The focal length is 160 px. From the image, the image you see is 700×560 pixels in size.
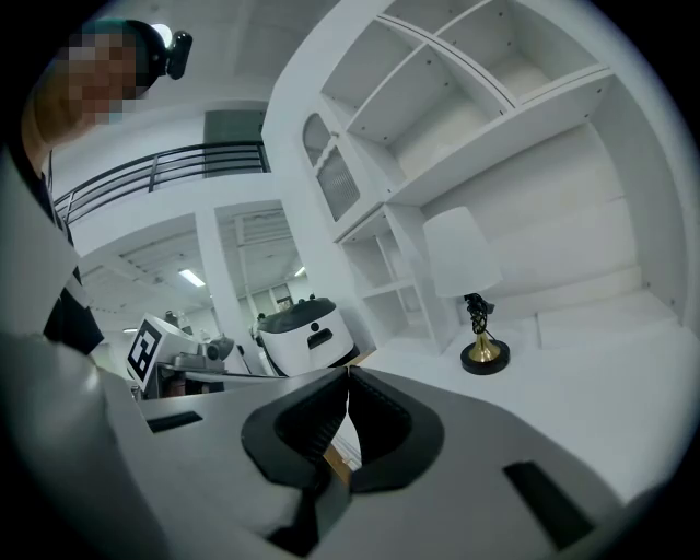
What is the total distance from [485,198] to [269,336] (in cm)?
117.6

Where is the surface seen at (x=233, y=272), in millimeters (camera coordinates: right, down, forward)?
(-2637, -153, 3256)

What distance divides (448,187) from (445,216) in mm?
287

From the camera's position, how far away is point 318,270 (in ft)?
4.89

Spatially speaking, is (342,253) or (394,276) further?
(394,276)

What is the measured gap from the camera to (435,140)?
456 millimetres

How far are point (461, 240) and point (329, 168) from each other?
0.55 m

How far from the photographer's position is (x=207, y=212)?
4.300 feet

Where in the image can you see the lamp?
[469,294]

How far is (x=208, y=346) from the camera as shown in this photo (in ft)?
0.48

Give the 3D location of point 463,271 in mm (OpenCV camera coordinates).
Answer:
(221, -16, 290)

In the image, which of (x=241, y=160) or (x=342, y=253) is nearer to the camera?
(x=342, y=253)

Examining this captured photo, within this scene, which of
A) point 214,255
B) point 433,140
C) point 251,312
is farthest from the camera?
point 251,312

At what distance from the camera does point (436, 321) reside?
468 mm

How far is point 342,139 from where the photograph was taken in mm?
467

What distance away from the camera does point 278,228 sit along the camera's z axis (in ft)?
8.36

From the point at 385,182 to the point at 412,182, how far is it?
5.65 inches

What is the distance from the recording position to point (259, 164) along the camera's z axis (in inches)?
77.48
